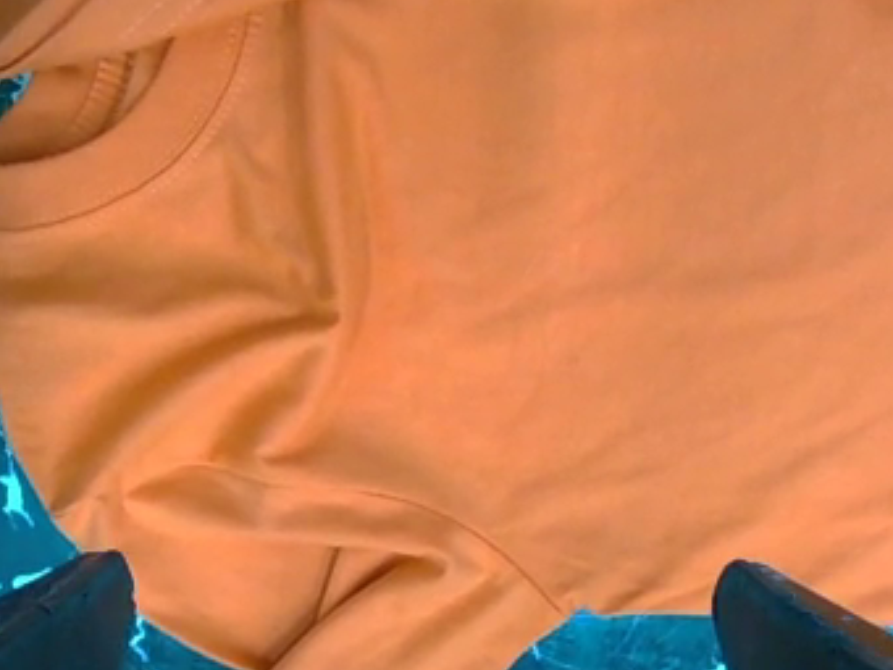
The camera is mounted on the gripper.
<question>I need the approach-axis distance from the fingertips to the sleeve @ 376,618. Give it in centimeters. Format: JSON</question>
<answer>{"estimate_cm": 11.7}</answer>
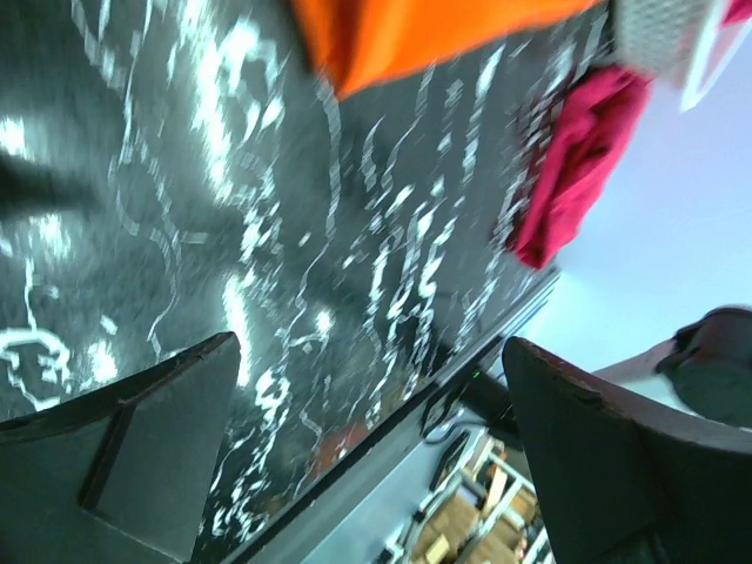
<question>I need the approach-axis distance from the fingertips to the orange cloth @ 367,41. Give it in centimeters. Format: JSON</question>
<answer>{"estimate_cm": 9.9}</answer>
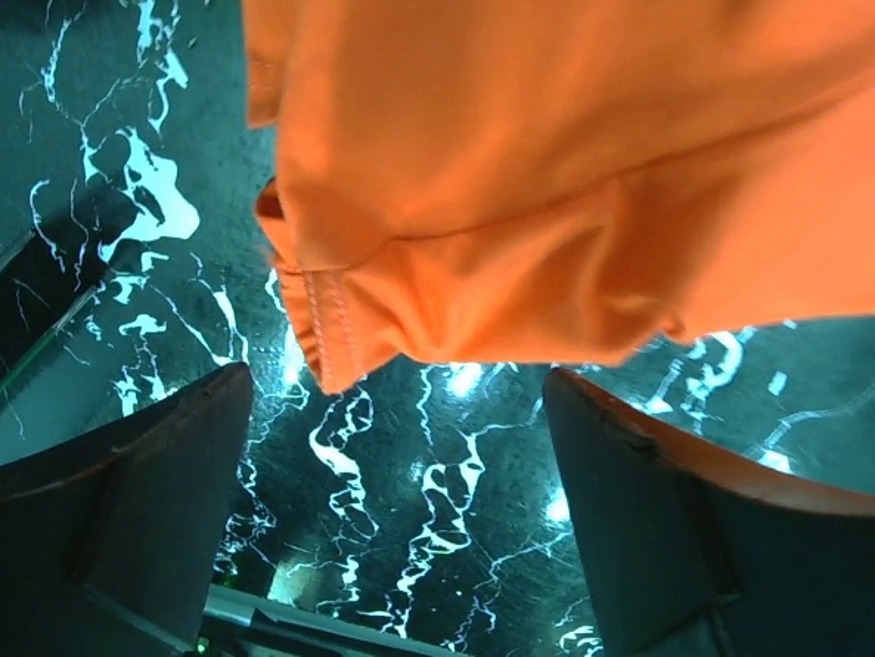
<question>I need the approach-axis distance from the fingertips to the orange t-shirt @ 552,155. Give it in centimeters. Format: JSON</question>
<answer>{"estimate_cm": 4.2}</answer>
